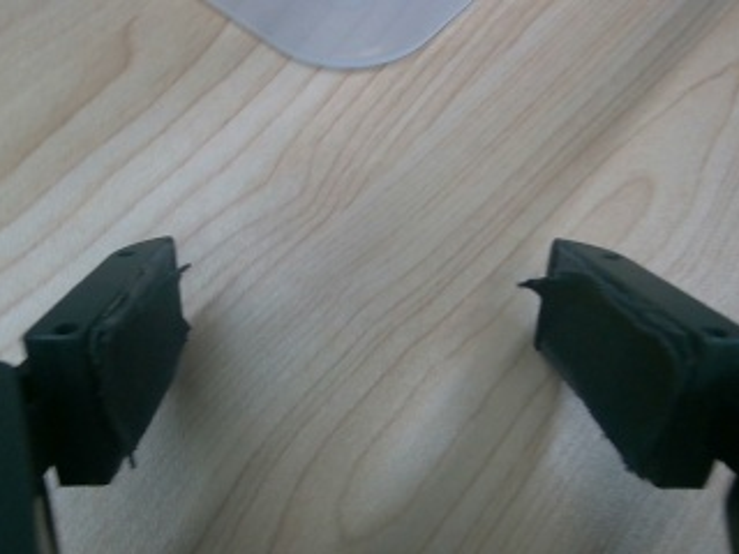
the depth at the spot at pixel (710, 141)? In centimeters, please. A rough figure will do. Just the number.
13
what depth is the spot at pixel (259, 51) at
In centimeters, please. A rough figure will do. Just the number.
13
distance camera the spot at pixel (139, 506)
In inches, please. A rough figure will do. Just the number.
3
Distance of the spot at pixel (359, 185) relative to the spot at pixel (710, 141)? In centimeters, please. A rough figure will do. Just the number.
9
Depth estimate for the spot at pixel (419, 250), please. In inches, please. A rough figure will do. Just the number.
4
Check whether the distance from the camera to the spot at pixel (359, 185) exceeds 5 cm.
yes
